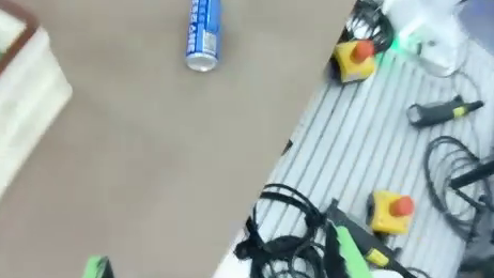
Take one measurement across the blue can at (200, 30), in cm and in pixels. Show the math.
Physical size ≈ 5.0 cm
Opposite edges: (188, 30), (219, 31)
Size in pixels = sqrt((219 - 188)^2 + (31 - 30)^2) = 31 px
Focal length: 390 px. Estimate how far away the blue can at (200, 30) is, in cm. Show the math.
Distance = focal length * physical size / size in pixels = 390 * 5.0 / 31 = 62.9 cm
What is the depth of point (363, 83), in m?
0.806
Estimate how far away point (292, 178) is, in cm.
73.4
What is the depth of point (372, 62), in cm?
75.6
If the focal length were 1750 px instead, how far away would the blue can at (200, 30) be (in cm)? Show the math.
Distance = focal length * physical size / size in pixels = 1750 * 5.0 / 31 = 282.3 cm
